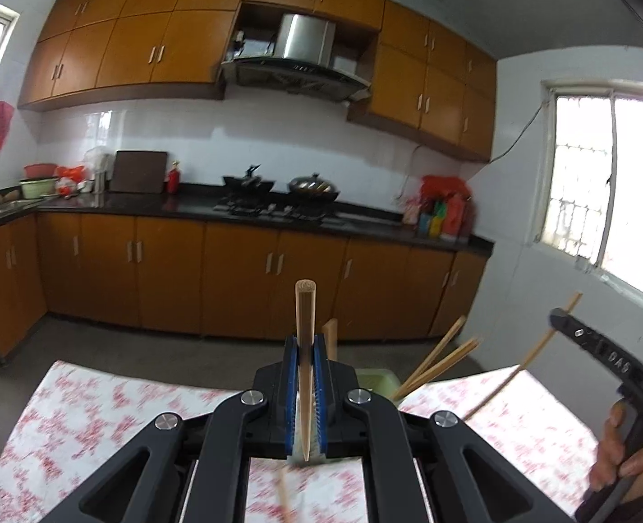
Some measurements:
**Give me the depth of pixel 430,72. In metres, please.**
1.43

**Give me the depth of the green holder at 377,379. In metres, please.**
0.34

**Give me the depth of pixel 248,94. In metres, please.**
1.55

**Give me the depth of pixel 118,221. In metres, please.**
1.09

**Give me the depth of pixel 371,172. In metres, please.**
1.92

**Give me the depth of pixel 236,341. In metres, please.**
1.52

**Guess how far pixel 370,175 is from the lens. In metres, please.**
1.93

